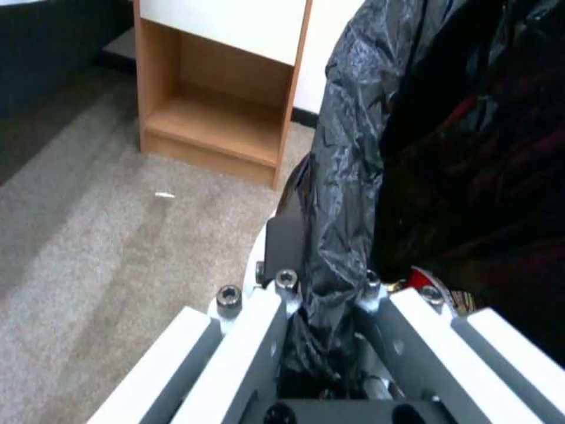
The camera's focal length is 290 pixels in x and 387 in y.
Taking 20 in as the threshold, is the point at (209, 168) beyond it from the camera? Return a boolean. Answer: True
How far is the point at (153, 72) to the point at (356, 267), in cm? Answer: 81.3 cm.
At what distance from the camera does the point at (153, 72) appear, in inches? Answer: 29.9 in.
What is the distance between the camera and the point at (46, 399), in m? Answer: 0.405 m.
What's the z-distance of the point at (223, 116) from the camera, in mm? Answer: 895 mm.
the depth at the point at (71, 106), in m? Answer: 0.851 m.
